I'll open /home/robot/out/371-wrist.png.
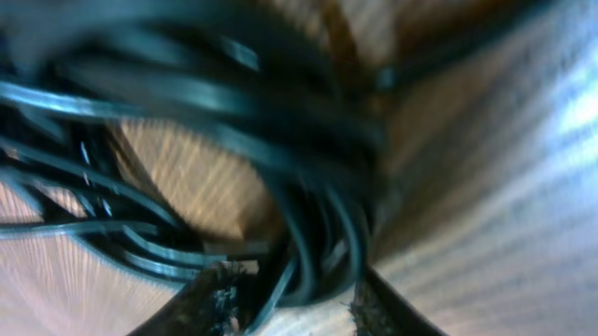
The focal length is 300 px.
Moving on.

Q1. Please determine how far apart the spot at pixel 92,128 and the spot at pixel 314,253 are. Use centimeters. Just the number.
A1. 7.5

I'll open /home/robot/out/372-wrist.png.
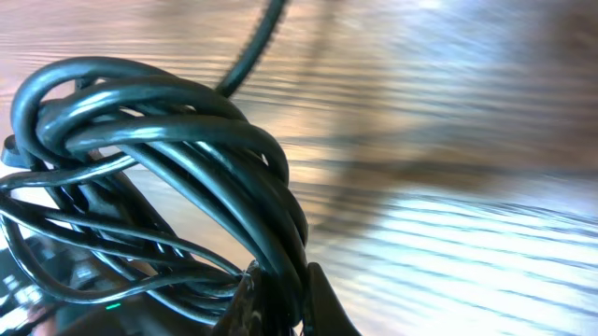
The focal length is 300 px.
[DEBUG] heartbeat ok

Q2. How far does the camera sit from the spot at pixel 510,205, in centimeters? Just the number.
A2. 9.2

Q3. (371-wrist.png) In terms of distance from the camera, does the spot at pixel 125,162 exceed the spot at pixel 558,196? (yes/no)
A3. yes

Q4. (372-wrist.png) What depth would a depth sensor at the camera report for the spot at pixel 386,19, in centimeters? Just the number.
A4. 9.3

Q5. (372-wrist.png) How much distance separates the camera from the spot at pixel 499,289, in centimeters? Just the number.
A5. 10.4

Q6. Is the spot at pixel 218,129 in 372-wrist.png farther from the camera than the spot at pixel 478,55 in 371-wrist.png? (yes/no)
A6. yes

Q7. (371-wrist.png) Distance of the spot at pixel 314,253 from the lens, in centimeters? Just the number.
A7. 7.7

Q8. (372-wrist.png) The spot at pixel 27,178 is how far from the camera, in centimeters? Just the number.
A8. 9.5

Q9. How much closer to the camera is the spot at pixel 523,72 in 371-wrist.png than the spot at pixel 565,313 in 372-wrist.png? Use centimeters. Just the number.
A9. 4.5

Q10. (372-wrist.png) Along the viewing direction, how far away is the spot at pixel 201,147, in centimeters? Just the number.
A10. 7.6

